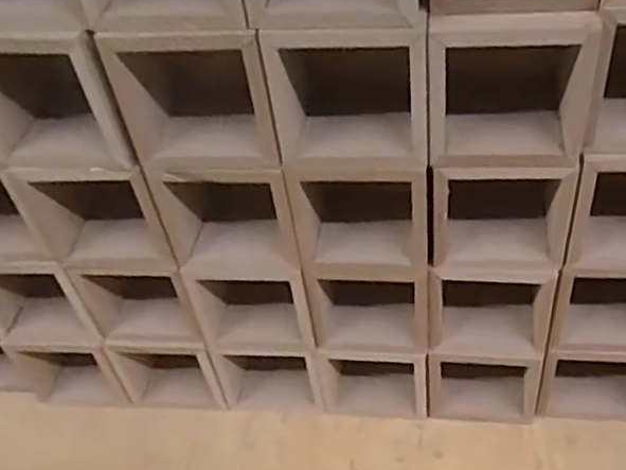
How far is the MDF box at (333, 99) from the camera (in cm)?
29.9
